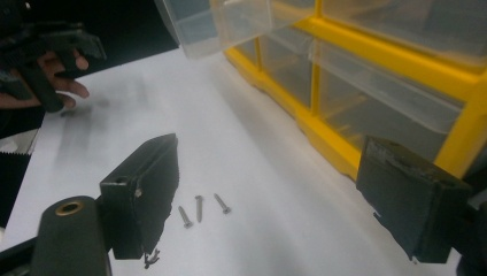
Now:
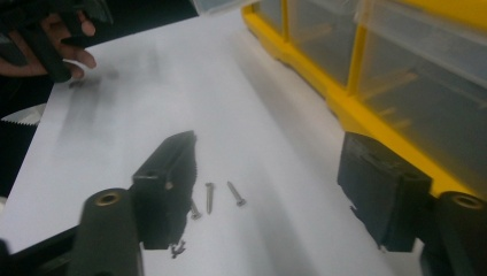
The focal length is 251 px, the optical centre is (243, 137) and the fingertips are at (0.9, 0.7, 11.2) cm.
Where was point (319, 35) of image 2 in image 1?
[288, 64]
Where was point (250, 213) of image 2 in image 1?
[236, 220]
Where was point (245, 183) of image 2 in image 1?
[229, 193]
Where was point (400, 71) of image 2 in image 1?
[352, 95]
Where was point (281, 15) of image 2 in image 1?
[255, 48]
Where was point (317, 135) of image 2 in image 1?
[289, 150]
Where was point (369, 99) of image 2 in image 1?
[329, 118]
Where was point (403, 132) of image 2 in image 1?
[356, 144]
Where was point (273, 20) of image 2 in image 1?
[248, 51]
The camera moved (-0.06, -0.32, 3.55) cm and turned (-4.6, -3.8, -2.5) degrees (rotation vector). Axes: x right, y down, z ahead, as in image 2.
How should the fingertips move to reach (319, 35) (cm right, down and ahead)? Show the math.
Match in image 1: (288, 64)
Lens distortion: small
With the camera's turn undone = (288, 64) rotated by (4.6, 3.8, 2.5) degrees = (311, 43)
Parallax in x = 311 - 319 = -8 px, too small to triangulate
Estimated depth ≈ 22.9 cm
Right of the camera ≈ 7.1 cm
Down from the camera ≈ -9.4 cm
From the fingertips = (right, down, depth) - fingertips = (7.1, -9.4, 22.9) - (0.9, 0.7, 11.2) = (6.2, -10.1, 11.7) cm
Is that point where the fingertips would close? no
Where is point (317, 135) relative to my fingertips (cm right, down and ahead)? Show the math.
Match in image 1: (289, 150)
Lens distortion: small
With the camera's turn undone = (289, 150) rotated by (4.6, 3.8, 2.5) degrees = (306, 132)
Parallax in x = 306 - 317 = -11 px
Pixels from centre = 306 - 243 = 63 px
Depth = (focal length · move right - pixels from centre · move ahead) / parallax = (251 · (-0.06) - 63 · 3.55) / (-11) = (-15.06 - 223.65) / (-11) = -238.71 / (-11) = 21.7 cm
Right of the camera = (x - centre x) · depth / focal length = (317 - 243) · 21.7 / 251 = 6.4 cm
Down from the camera = (y - centre y) · depth / focal length = (135 - 137) · 21.7 / 251 = -0.2 cm
From the fingertips = (right, down, depth) - fingertips = (6.4, -0.2, 21.7) - (0.9, 0.7, 11.2) = (5.5, -0.9, 10.5) cm
Is that point where the fingertips would close? no
